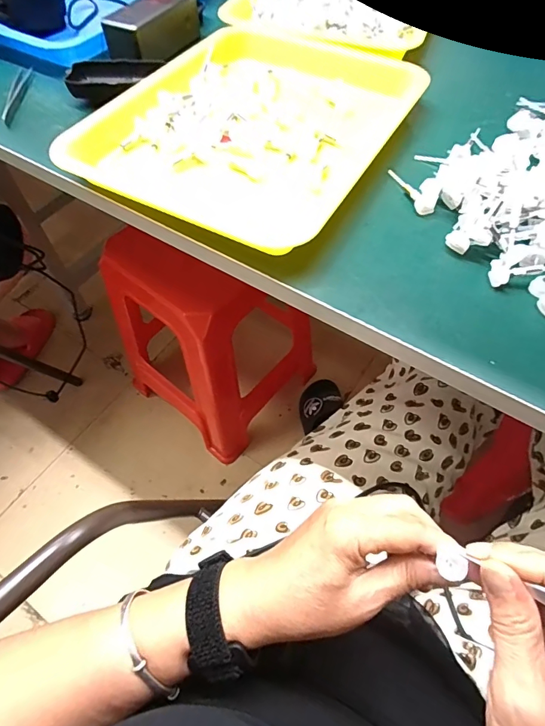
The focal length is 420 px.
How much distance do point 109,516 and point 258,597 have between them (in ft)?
0.678

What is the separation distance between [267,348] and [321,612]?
762mm

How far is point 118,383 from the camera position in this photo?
1.137 meters

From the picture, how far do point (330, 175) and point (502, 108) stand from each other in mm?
233

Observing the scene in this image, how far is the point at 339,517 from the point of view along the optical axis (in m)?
0.248

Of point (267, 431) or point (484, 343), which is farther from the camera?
point (267, 431)

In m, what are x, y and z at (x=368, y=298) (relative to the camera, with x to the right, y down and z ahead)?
(0.073, -0.049, 0.320)

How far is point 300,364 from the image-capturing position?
3.292ft

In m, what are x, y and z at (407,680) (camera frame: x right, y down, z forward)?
(0.099, 0.233, 0.308)

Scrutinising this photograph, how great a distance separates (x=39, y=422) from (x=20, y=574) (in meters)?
0.871

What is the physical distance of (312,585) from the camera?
0.780 ft

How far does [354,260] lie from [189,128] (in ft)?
0.747

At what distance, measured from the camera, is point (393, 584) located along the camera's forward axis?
0.247 metres

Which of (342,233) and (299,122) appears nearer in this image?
(342,233)

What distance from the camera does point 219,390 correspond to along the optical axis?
814mm

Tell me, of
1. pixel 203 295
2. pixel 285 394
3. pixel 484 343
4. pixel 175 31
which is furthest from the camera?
pixel 285 394

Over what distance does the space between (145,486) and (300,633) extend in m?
0.819

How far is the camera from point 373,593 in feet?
0.798

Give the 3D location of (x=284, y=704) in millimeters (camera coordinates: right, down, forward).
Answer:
(8, 226, 278)

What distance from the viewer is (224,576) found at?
26.8 cm

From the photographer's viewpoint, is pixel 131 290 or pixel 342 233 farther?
pixel 131 290

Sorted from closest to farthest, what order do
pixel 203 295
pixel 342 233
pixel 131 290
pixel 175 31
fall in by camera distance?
pixel 342 233, pixel 175 31, pixel 203 295, pixel 131 290

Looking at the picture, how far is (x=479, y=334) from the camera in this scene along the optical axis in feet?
0.999
